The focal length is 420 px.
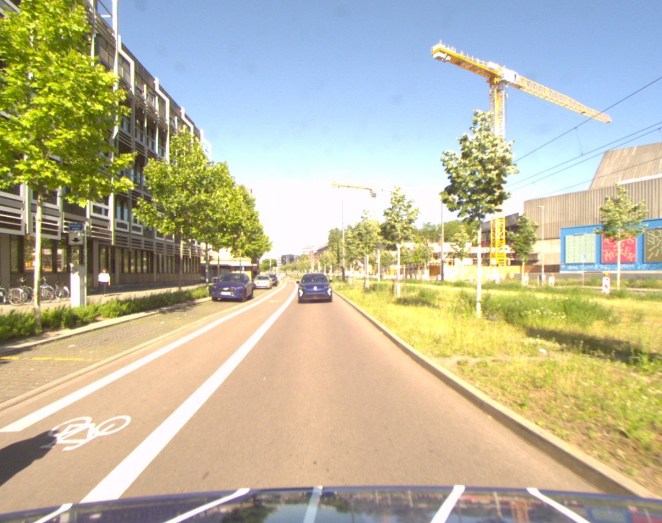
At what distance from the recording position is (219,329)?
41.5 feet

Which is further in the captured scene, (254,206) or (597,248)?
(597,248)

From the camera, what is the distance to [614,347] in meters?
8.44

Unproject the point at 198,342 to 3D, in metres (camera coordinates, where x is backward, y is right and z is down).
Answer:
(-10.39, -3.37, 2.04)

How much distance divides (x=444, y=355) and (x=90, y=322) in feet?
33.8

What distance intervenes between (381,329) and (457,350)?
10.9 ft

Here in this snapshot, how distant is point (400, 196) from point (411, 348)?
595 inches

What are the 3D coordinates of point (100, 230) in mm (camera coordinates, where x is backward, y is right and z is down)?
(-29110, -16295, -2179)

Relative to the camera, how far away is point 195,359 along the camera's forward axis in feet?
27.5

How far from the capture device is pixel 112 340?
10443mm

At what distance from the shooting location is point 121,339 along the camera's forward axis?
10634 mm

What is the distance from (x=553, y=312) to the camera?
11056mm

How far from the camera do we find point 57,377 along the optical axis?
6963 mm

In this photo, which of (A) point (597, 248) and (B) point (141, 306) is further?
(A) point (597, 248)

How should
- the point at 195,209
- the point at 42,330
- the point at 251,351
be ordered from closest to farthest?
the point at 251,351
the point at 42,330
the point at 195,209

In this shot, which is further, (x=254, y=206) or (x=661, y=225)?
(x=661, y=225)

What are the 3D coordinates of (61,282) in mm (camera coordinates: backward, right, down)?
(-22402, -14793, 1165)

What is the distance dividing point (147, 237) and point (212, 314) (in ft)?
83.8

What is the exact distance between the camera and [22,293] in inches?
639

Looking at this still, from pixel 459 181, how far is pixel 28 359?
11.2 m

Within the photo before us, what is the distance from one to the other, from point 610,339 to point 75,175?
1315 centimetres

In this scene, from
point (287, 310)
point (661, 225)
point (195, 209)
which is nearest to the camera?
point (287, 310)

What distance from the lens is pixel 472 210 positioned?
479 inches
